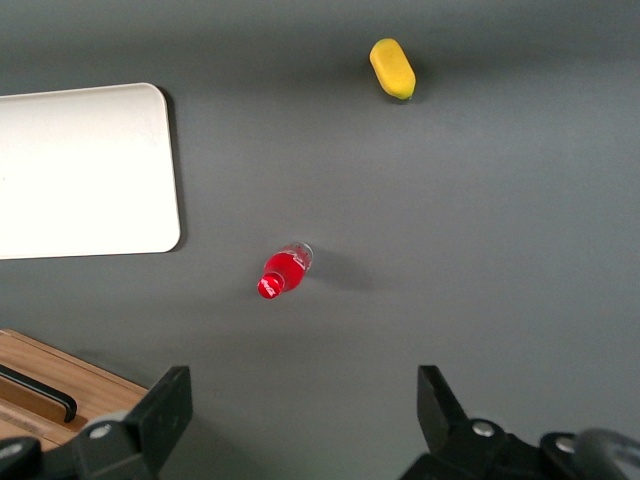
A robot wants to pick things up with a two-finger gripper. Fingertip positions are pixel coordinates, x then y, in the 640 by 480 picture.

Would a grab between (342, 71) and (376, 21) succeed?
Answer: No

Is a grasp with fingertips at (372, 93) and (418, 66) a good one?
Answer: Yes

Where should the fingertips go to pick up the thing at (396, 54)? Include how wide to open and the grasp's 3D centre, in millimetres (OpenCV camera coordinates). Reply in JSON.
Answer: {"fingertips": [[372, 85], [411, 62]], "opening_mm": 64, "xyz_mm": [96, -241, 554]}

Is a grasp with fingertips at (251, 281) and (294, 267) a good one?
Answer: Yes

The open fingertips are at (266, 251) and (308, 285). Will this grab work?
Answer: No

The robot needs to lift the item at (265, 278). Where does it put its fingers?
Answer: [[260, 267], [290, 293]]

